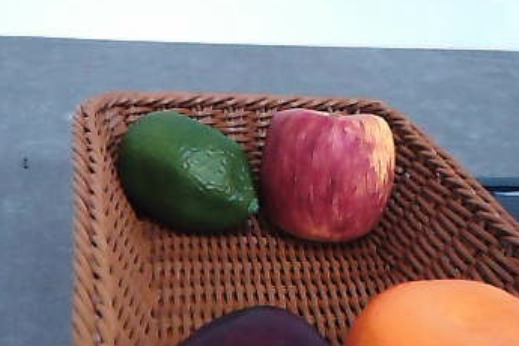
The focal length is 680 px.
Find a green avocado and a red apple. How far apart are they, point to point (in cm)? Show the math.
Green avocado: at (185, 175), depth ≈ 34.8 cm
Red apple: at (327, 161), depth ≈ 33.7 cm
Gap across the image ≈ 7.0 cm
Depth gap = 34.8 - 33.7 = 1.1 cm
Total distance = √(gap across the image² + depth gap²) = √(7.0² + 1.1²) = 7.1 cm
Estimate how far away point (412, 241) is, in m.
0.354
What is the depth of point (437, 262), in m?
0.335
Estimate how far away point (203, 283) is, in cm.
34.1
